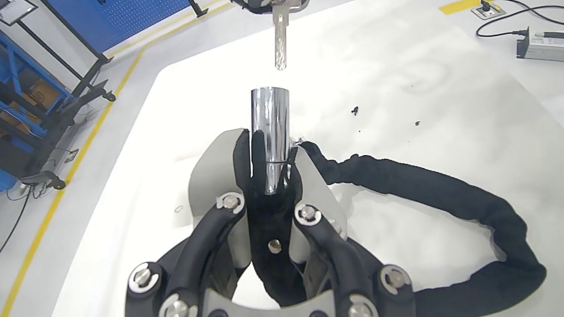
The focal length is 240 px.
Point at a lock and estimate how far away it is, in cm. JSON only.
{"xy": [271, 110], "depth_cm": 12.2}
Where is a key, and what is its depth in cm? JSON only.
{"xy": [280, 39], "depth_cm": 15.5}
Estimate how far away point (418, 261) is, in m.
0.19
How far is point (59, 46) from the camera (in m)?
2.70
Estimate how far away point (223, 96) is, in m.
0.43
